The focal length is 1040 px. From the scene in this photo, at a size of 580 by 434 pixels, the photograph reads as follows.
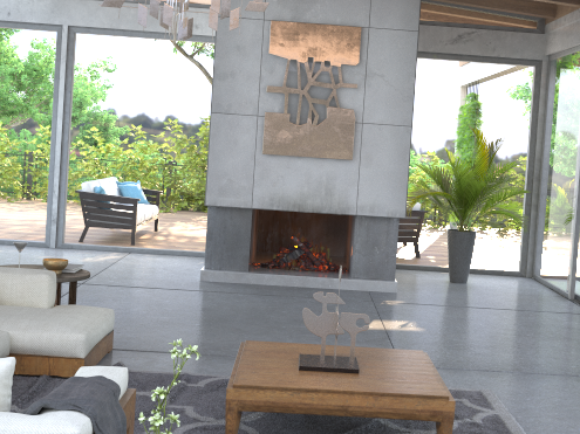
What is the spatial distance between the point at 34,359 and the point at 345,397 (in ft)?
7.24

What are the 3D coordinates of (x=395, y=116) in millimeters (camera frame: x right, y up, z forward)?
(1074, 1025, 10498)

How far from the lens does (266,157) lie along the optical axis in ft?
34.6

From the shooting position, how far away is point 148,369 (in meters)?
6.56

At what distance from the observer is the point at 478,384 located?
21.8 ft

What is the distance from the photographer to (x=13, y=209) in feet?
41.9

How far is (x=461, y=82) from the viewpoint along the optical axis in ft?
41.3

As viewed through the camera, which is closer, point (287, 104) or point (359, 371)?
point (359, 371)

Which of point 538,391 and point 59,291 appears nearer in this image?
point 538,391

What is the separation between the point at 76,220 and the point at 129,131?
1.25 m

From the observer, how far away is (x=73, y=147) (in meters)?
12.7

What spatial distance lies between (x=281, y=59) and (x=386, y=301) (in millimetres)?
2654

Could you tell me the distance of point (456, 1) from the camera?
39.2 ft

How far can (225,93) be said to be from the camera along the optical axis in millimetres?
10500

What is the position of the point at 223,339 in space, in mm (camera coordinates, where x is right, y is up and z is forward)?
(-481, -893, 7632)

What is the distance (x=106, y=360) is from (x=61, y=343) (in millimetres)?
659

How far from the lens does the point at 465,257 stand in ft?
38.2

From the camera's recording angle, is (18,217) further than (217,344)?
Yes

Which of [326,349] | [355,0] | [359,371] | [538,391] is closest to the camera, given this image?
[359,371]

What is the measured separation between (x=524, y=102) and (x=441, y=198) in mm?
1676

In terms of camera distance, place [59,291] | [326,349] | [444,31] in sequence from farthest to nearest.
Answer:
[444,31], [59,291], [326,349]

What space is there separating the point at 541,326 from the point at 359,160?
103 inches

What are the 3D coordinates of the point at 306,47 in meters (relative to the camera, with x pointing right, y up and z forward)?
(0.17, 1.71, 10.42)
